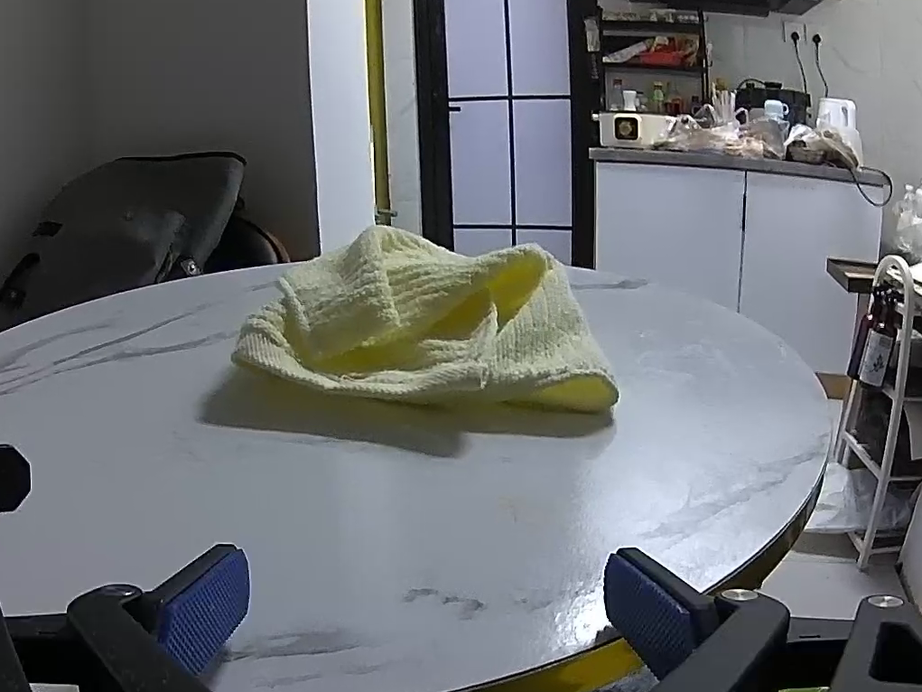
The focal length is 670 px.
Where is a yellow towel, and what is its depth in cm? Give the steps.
Location: (396, 318)
Edge pixels: (278, 299), (592, 338)
Size in the image = sqrt((592 - 278)^2 + (338 - 299)^2) = 316 px
True size: about 15.6 cm
Distance from the camera = focal length * true size / size in the image = 670 * 15.6 / 316 = 33.1 cm
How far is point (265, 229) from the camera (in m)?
1.045
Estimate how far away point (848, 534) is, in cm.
125.1
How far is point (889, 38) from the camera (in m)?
1.865
